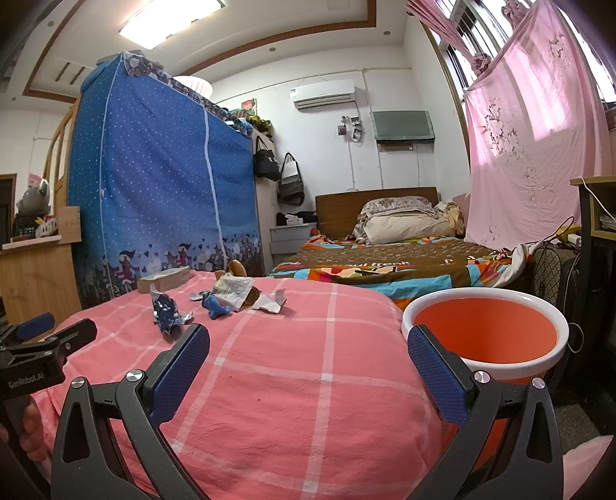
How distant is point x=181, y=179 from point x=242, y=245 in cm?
Roughly 72.3 centimetres.

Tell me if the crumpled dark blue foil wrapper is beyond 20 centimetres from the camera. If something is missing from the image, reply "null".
yep

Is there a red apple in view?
nope

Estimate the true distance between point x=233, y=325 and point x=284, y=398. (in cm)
~12.4 centimetres

